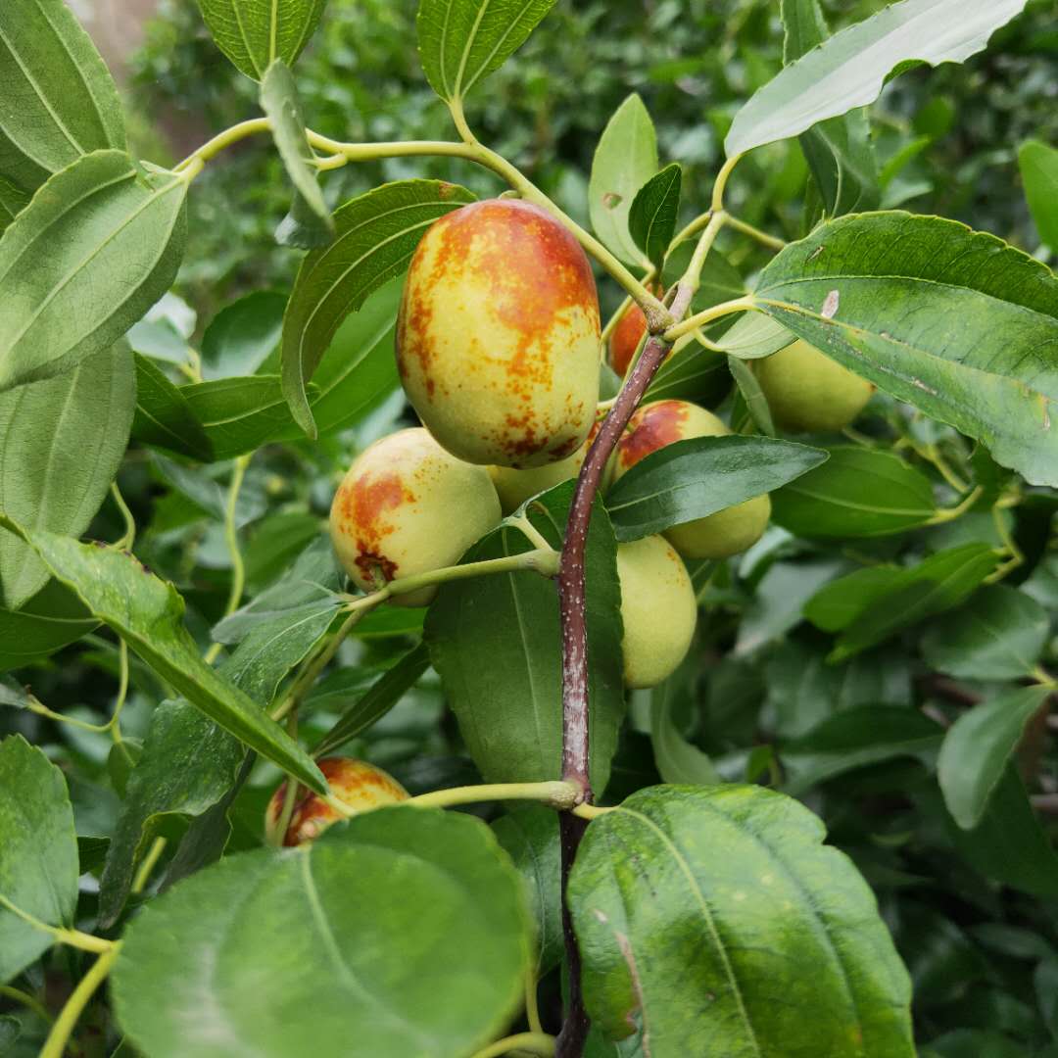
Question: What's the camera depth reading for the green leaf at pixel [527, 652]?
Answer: 25.4 cm.

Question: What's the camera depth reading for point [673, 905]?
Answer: 20.4 cm.

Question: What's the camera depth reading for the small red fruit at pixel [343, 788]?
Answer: 25.6 cm.

